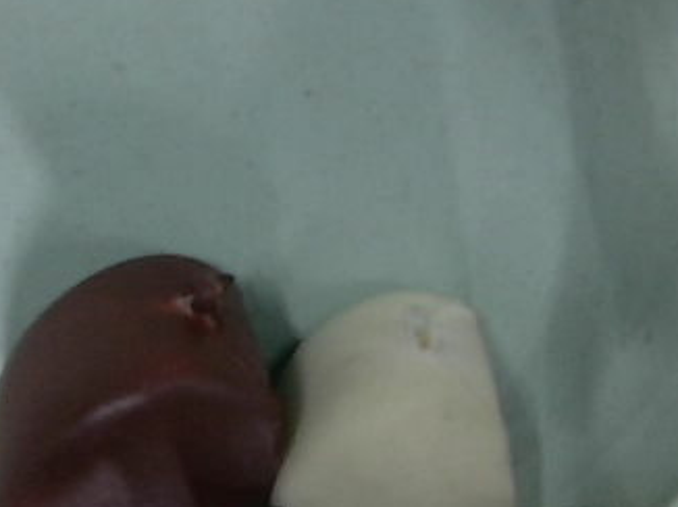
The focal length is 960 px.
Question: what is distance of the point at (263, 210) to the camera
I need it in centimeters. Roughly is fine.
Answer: 16 centimeters.

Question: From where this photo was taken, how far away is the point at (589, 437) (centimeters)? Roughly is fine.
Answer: 18 centimeters.

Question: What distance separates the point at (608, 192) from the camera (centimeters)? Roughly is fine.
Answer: 16 centimeters.

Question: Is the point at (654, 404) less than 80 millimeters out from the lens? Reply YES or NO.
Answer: NO.

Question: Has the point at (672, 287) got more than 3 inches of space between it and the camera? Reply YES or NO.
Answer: YES.

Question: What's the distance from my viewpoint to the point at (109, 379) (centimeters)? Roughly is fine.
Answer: 14 centimeters.

